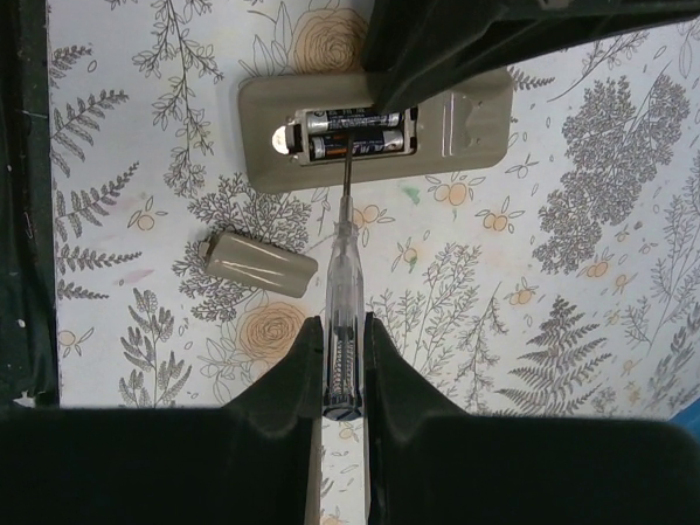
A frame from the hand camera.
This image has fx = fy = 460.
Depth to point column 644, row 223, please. Roughly 0.305 m from the viewpoint.
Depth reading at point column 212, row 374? About 0.257 m from the camera.
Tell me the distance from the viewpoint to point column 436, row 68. Estimated at 0.174 m.
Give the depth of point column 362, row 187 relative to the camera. Roughly 0.237 m from the viewpoint.
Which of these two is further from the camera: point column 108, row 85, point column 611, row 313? Point column 611, row 313, it's more distant.
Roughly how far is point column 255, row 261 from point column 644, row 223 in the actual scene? Around 0.257 m, point to point.
